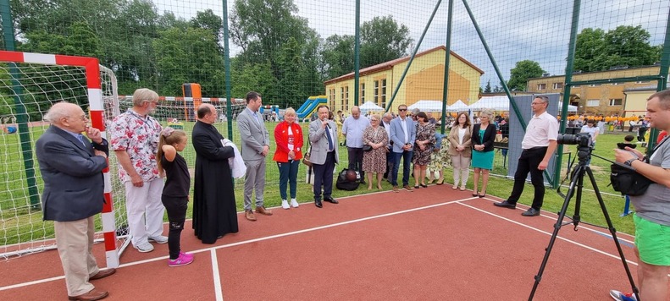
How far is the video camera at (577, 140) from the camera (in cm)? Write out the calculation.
Opposite edges: (557, 140), (592, 140)
Actual size ≈ 32.2 cm
Size in pixels = 592 − 557 = 35 px
Focal length ≈ 280 px
Depth = focal length × actual size / size in pixels = 280 × 32.2 / 35 = 257.6 cm
